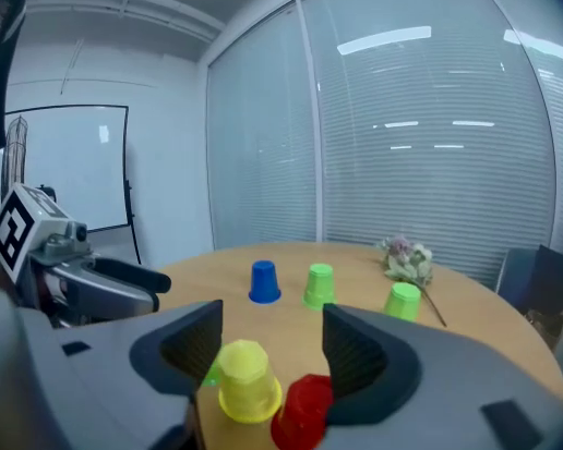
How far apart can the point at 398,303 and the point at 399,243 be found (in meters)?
0.272

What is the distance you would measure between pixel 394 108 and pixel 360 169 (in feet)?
1.003

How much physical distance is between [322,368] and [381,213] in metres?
0.647

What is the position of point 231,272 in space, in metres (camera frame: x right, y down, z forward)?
(-0.149, 0.147, 0.475)

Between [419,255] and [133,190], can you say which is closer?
[419,255]

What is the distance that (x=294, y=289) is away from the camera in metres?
0.389

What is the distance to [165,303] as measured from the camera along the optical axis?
304mm

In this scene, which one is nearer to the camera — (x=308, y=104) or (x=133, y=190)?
(x=308, y=104)

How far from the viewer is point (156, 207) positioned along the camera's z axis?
1199 millimetres

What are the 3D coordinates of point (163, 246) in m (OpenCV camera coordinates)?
(-1.057, 0.202, 1.263)

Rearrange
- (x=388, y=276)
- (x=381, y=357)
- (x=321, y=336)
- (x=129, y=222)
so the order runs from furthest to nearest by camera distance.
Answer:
(x=129, y=222)
(x=388, y=276)
(x=321, y=336)
(x=381, y=357)

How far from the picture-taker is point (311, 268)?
1.076 feet

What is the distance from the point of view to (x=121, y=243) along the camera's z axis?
3.271ft

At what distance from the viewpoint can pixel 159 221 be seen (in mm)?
1227

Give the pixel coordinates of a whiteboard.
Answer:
(71, 166)

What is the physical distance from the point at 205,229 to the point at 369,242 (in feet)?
4.535

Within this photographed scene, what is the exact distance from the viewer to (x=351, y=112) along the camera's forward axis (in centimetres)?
63.9

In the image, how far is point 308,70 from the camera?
680mm
